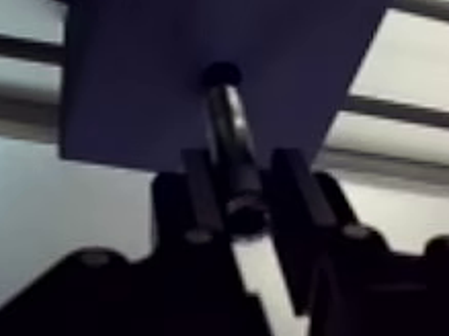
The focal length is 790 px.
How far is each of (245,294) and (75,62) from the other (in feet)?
0.351

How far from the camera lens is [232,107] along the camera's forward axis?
0.195 meters

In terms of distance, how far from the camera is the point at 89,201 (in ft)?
1.048

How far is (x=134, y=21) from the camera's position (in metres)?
0.192

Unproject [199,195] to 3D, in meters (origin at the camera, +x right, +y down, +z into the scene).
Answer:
(-0.005, 0.005, 0.156)

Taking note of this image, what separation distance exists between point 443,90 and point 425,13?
0.126ft

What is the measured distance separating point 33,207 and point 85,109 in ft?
0.396

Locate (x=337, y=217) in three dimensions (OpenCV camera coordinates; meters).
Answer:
(0.022, 0.010, 0.154)

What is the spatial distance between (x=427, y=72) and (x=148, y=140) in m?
0.141

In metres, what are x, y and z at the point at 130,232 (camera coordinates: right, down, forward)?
(-0.040, 0.028, 0.337)

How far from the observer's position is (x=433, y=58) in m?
0.305

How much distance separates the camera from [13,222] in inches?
12.61

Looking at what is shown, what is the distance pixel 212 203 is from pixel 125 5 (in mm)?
62

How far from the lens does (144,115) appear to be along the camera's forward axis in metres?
0.213

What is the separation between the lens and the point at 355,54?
0.209 m

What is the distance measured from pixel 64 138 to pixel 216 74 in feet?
0.150

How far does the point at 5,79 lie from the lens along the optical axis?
0.284 meters

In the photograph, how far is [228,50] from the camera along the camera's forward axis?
0.664ft
